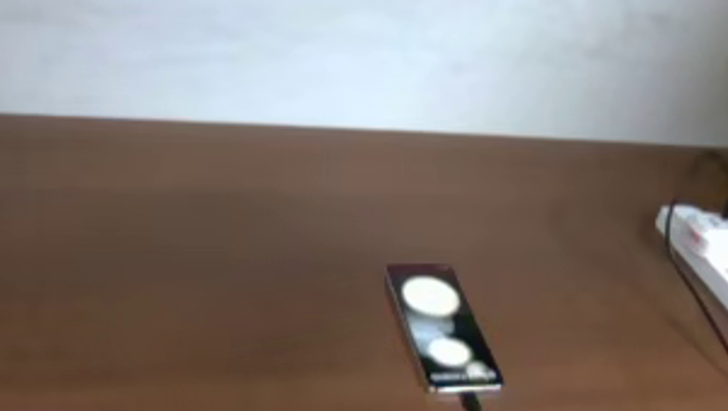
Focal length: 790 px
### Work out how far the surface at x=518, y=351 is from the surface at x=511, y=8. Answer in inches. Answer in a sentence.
The surface at x=511, y=8 lies at a distance from the surface at x=518, y=351 of about 18.1 in.

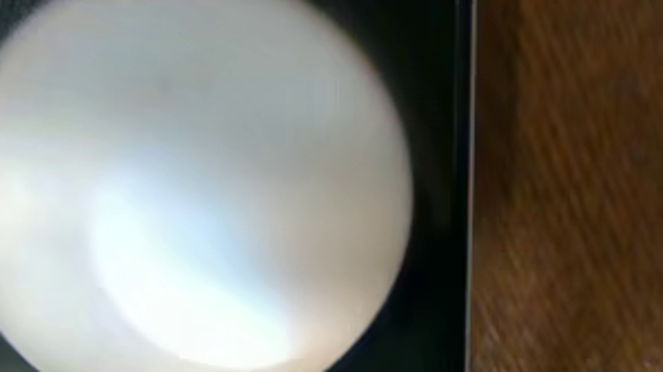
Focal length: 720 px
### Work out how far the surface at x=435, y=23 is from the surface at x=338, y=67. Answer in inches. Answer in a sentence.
The surface at x=338, y=67 lies at a distance from the surface at x=435, y=23 of about 0.5 in.

